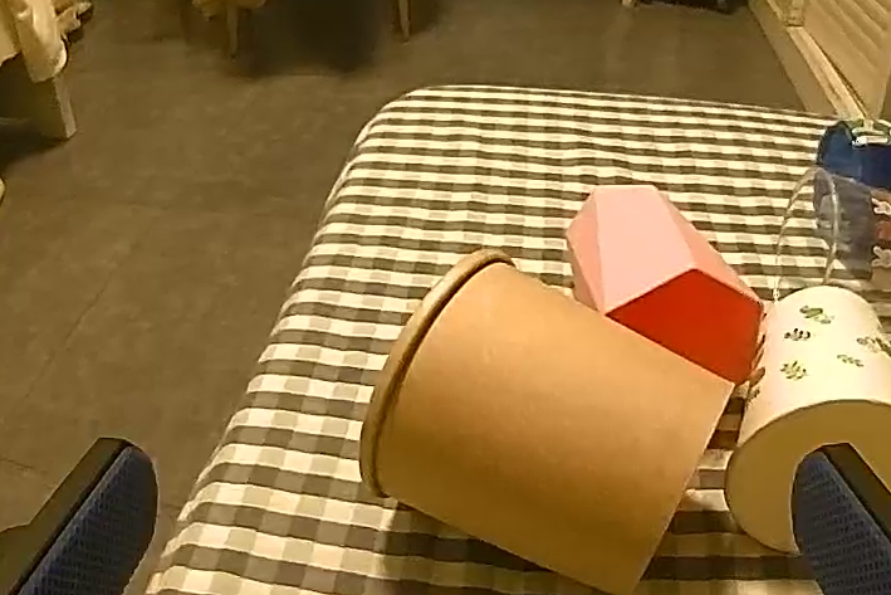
If a scanner swept across the photo starting from its right edge, which would it reach first, the brown paper cup at column 525, row 419 or the white paper cup at column 826, row 379?
the white paper cup
A vertical line sweeps across the photo from right to left. Which does it reach last, the white paper cup at column 826, row 379 or the brown paper cup at column 525, row 419?
the brown paper cup
